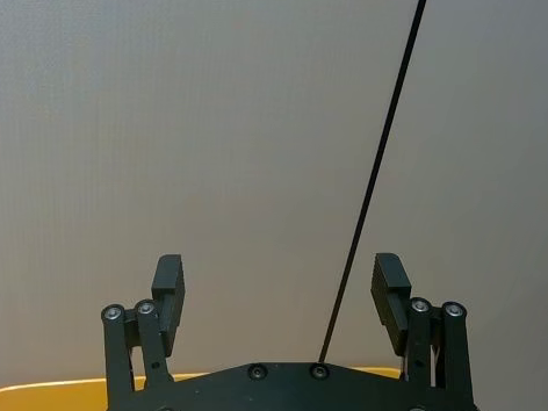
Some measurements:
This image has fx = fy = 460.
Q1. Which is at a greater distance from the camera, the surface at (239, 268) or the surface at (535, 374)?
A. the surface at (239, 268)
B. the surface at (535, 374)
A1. B.

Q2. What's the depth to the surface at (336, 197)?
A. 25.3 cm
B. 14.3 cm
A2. A.

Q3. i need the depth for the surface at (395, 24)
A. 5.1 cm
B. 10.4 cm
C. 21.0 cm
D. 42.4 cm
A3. C.

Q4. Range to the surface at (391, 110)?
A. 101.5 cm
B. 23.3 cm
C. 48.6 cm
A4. B.

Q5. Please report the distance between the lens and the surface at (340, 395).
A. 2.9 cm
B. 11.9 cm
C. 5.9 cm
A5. B.

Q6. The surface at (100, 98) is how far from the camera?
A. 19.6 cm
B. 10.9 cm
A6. A.

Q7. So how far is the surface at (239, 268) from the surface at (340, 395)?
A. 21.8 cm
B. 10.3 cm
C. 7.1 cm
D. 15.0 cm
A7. D.

